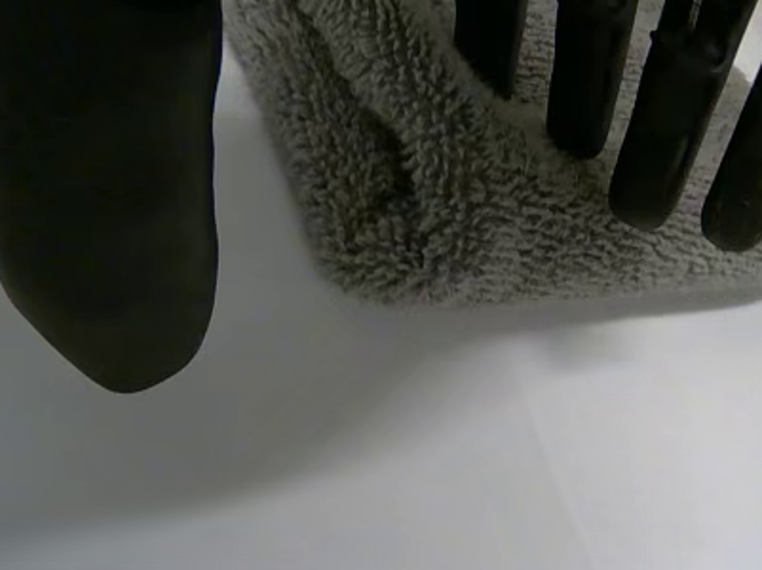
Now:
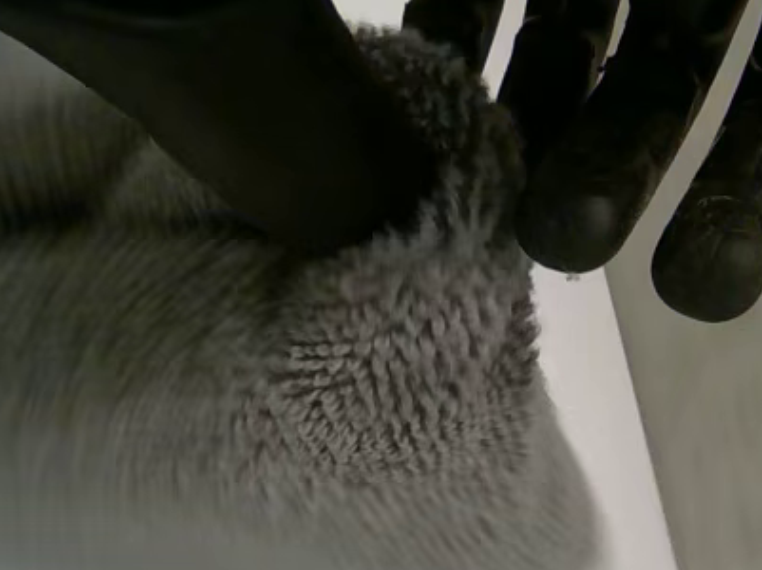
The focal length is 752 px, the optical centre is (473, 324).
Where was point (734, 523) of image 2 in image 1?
out of view
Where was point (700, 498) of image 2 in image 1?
out of view
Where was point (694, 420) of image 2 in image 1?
out of view
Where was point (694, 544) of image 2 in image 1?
out of view
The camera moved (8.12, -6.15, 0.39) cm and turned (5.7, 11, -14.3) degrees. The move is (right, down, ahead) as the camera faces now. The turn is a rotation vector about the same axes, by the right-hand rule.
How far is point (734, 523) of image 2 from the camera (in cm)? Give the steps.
Match in image 1: out of view, so can't triangulate
Depth ≈ 60.6 cm
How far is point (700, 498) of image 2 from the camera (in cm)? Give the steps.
Match in image 1: out of view, so can't triangulate
Depth ≈ 62.3 cm
